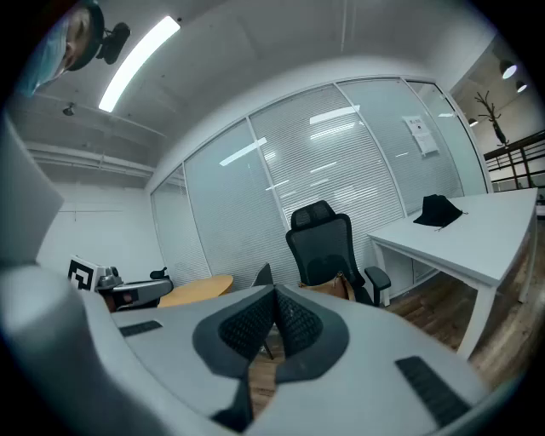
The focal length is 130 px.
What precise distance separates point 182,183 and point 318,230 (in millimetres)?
1807

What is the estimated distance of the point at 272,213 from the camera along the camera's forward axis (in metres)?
1.212

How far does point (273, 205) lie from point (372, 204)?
0.900 m

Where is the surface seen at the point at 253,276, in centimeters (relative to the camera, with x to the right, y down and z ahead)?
(-21.6, 61.1, 128.0)

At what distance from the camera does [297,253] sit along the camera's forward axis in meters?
1.016

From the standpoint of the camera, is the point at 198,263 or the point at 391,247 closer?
the point at 391,247

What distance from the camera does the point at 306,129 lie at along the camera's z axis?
1.098m

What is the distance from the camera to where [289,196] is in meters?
1.164

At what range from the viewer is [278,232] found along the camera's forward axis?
1.198m

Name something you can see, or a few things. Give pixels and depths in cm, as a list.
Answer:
- bag [332, 287]: 64.9 cm

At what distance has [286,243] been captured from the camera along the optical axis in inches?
46.51

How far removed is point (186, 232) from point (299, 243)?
1.480m

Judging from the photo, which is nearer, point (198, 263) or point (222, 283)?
point (222, 283)

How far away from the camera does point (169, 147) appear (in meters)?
1.600

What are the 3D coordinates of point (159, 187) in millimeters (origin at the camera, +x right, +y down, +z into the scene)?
(-1922, -518, 1718)

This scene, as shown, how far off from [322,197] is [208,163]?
53.88 inches

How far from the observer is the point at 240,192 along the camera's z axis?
4.252ft

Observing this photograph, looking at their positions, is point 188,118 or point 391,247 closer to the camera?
point 391,247
